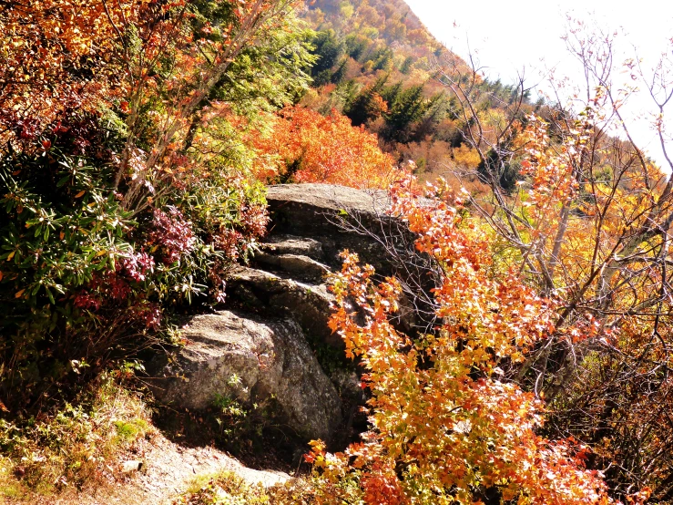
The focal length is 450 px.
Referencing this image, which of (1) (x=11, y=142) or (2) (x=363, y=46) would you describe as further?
(2) (x=363, y=46)

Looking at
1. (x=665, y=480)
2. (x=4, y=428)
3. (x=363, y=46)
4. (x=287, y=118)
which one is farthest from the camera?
(x=363, y=46)

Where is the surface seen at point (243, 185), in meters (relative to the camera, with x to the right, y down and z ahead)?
(-1.41, -1.02, 6.80)

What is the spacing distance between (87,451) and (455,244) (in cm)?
347

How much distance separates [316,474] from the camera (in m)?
4.63

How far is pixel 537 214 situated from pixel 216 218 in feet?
14.2

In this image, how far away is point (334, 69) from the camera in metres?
50.5

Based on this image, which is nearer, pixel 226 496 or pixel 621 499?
pixel 226 496

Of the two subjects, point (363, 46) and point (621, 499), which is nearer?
point (621, 499)

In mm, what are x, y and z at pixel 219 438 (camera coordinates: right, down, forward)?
(-1288, 2042, 4898)

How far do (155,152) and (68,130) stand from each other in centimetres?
80

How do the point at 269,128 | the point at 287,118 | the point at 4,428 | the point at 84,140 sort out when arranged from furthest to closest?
the point at 287,118 > the point at 269,128 > the point at 84,140 > the point at 4,428

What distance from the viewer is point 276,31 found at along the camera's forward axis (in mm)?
8250

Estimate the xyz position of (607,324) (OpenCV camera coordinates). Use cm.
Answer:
(335, 88, 552)

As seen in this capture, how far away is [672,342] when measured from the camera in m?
5.07

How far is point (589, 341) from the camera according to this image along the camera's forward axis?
216 inches

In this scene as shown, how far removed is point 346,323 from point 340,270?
10.7ft

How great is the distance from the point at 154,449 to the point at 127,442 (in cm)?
33

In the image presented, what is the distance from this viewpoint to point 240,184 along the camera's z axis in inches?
265

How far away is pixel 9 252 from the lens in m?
3.29

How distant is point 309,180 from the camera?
61.5 ft

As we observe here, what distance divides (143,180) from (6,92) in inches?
63.2

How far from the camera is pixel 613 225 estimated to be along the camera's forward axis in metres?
6.82
